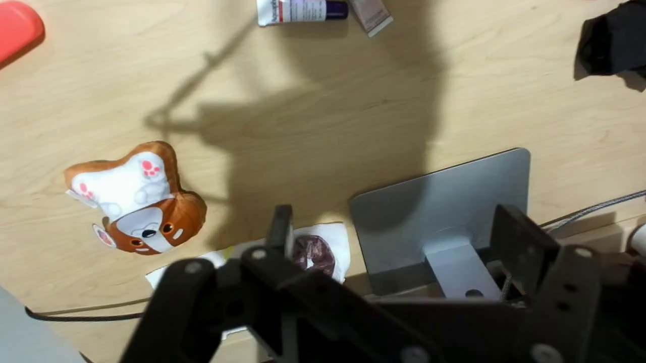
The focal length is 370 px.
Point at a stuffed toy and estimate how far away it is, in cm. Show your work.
Position in the image: (139, 201)
Edge pixels: (114, 160), (167, 250)
Span in the image = √((167 - 114)² + (250 - 160)²) = 104 px
Real span ≈ 11.3 cm
Depth = focal length · real span / span in the image = 370 · 11.3 / 104 = 40.2 cm
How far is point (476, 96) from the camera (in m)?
0.431
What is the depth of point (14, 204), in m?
0.423
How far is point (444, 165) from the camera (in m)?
0.477
